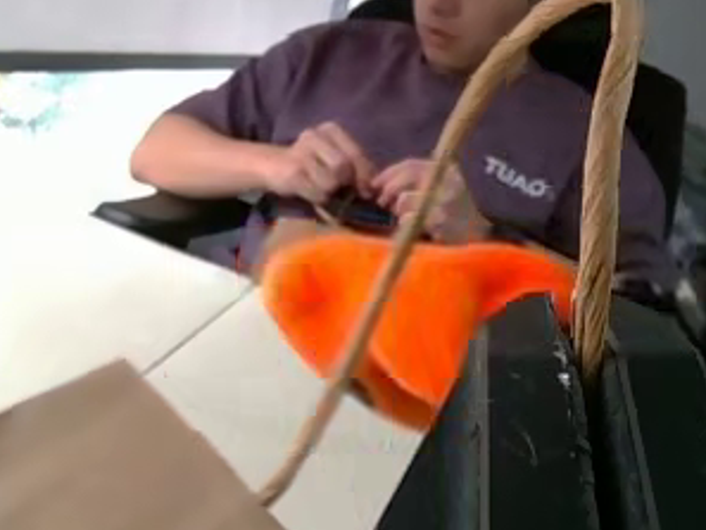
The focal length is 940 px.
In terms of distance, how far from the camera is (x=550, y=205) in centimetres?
93.2

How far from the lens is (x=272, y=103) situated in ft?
3.39

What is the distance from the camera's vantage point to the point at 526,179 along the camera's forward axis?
0.93m

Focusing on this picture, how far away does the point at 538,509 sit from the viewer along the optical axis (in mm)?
61

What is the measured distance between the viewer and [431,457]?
7.1 centimetres

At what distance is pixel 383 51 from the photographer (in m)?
1.00

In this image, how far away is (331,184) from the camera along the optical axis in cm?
91.0

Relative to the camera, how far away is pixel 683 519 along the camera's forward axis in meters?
0.06

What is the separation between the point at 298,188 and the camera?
93.8 cm

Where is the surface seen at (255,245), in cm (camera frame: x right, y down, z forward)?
(-9.7, -2.0, 98.5)

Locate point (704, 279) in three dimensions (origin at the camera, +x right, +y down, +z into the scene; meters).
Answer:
(0.100, 0.004, 0.259)
